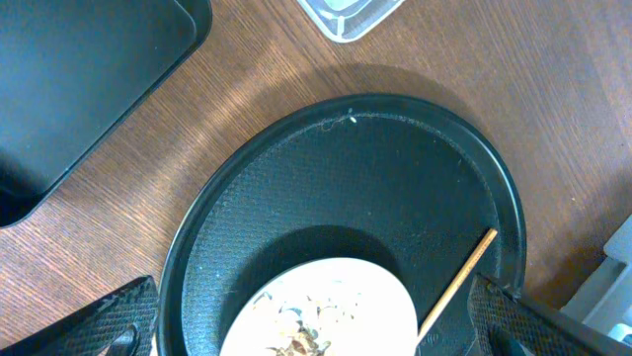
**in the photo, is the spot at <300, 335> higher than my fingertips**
no

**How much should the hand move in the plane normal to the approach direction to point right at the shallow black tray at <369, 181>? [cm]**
right 5cm / down 6cm

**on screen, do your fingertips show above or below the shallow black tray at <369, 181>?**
below

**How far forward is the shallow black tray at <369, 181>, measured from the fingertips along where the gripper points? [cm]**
19cm

